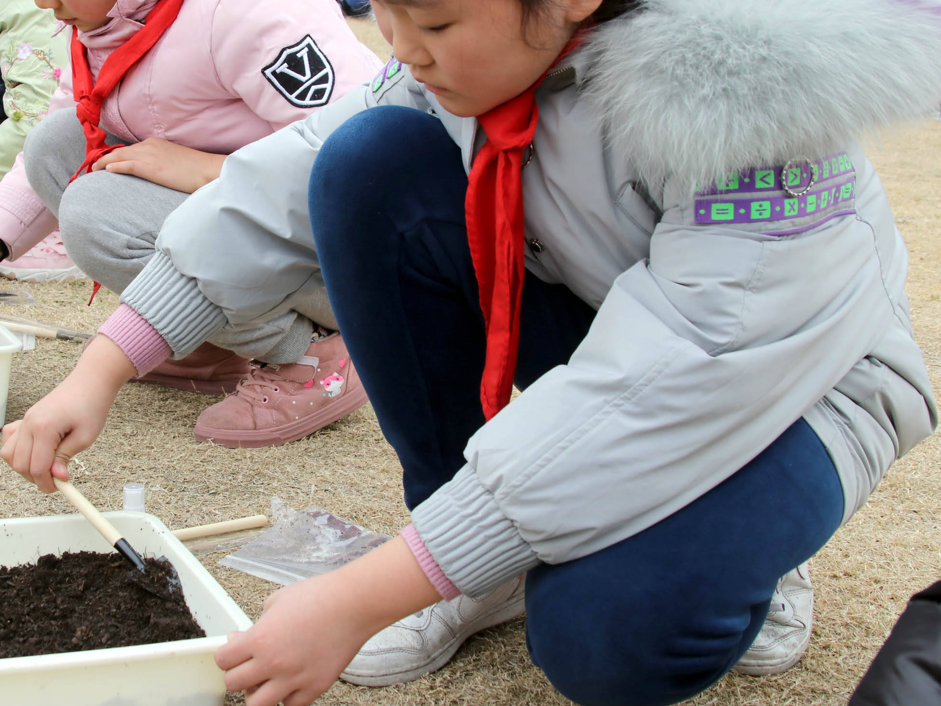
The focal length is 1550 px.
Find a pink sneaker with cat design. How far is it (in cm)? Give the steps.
Pixel: (287, 400)
Opposite edges: (197, 439), (356, 369)
Span in the image = √((356 - 197)² + (439 - 369)²) = 174 px
Actual span ≈ 18.2 cm
Distance from the camera = focal length · actual span / span in the image = 1550 · 18.2 / 174 = 162.1 cm
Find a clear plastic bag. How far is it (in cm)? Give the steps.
Pixel: (302, 545)
Opposite edges: (219, 562), (388, 535)
Span in the image = √((388 - 219)² + (562 - 535)²) = 171 px
Actual span ≈ 15.2 cm
Distance from the camera = focal length · actual span / span in the image = 1550 · 15.2 / 171 = 137.8 cm
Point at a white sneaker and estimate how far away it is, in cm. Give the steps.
Pixel: (433, 636)
Opposite edges: (343, 679), (525, 590)
Span in the image = √((525 - 343)² + (679 - 590)²) = 203 px
Actual span ≈ 16.1 cm
Distance from the camera = focal length · actual span / span in the image = 1550 · 16.1 / 203 = 122.9 cm
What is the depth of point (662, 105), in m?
1.014
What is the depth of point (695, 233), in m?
1.042
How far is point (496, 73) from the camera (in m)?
1.080
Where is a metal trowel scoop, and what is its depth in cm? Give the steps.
Pixel: (124, 546)
Opposite edges: (54, 479), (182, 602)
Span in the image = √((182 - 54)² + (602 - 479)²) = 178 px
Actual span ≈ 13.8 cm
Distance from the camera = focal length · actual span / span in the image = 1550 · 13.8 / 178 = 120.2 cm
